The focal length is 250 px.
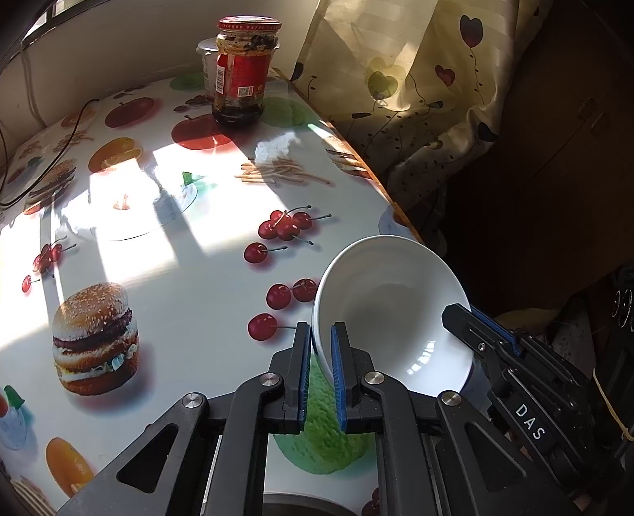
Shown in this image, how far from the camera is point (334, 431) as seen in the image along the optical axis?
0.140 m

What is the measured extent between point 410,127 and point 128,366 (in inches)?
20.16

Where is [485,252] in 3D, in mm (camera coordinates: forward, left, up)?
(729, -588, 26)

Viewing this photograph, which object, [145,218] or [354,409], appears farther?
[145,218]

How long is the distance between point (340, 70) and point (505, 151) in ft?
1.942

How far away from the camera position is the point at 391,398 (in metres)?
0.065

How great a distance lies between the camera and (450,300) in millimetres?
151

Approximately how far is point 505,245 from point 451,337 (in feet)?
2.488

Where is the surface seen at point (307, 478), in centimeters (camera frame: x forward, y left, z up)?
(11.9, 0.7, -14.7)

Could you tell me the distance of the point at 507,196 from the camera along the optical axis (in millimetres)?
605

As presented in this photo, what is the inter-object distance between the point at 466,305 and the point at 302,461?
15.3 cm

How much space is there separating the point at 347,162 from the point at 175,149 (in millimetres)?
194

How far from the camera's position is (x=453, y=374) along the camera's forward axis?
0.128 m

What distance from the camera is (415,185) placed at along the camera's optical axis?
435 mm

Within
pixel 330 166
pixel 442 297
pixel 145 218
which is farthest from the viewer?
pixel 330 166

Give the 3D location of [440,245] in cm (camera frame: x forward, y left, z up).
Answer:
(71.3, -38.5, 4.1)

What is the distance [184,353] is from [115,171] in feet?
0.671

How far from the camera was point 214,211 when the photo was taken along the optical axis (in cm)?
19.6

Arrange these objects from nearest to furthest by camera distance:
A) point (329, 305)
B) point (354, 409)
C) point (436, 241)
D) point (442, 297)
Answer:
point (354, 409) → point (329, 305) → point (442, 297) → point (436, 241)

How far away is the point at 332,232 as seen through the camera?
0.707ft

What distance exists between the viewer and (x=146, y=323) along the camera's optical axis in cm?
14.0

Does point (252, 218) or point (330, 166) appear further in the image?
point (330, 166)

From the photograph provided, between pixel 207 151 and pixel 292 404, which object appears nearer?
pixel 292 404
